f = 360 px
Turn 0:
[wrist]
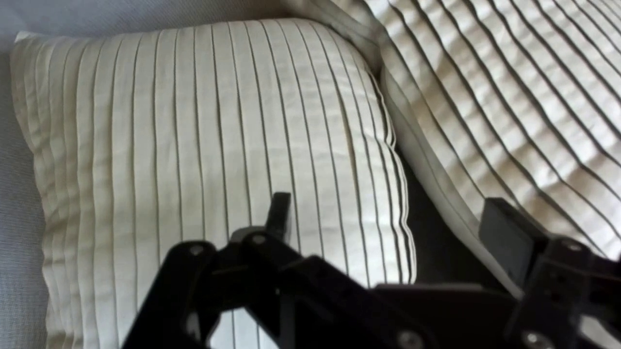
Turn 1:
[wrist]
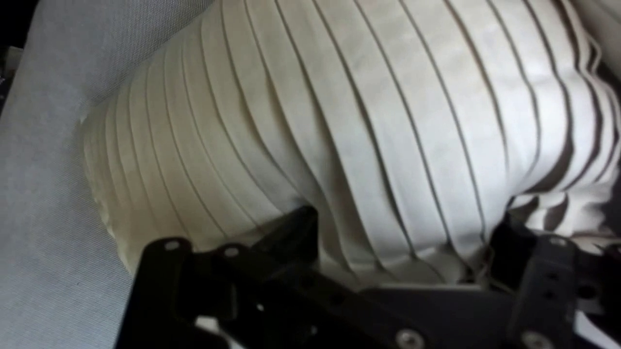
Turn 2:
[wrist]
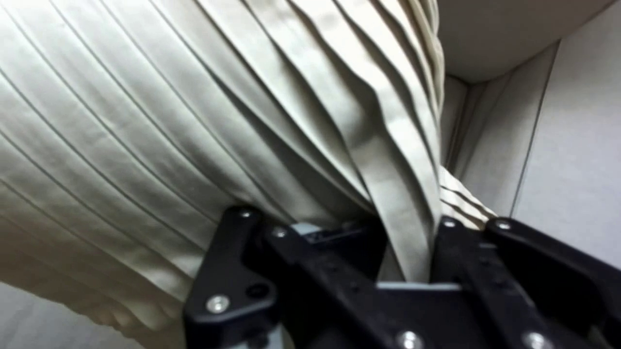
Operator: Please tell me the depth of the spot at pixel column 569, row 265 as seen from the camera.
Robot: 4.0in
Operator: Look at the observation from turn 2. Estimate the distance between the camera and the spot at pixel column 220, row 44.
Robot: 3.9in
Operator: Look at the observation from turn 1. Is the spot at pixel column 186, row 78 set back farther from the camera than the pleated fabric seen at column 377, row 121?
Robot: Yes
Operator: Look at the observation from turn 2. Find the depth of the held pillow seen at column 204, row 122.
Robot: 4.2in
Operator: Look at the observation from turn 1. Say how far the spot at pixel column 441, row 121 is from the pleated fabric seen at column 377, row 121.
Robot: 0.8in
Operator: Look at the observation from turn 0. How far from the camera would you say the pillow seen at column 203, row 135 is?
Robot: 9.0in
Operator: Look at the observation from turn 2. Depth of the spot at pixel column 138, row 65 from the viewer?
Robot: 3.9in
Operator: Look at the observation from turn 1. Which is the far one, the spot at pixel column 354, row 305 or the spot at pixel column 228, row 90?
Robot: The spot at pixel column 228, row 90
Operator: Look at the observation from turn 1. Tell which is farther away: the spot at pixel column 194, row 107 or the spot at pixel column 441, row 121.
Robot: The spot at pixel column 194, row 107
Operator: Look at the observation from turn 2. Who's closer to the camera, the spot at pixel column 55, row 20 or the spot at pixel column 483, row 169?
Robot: The spot at pixel column 55, row 20
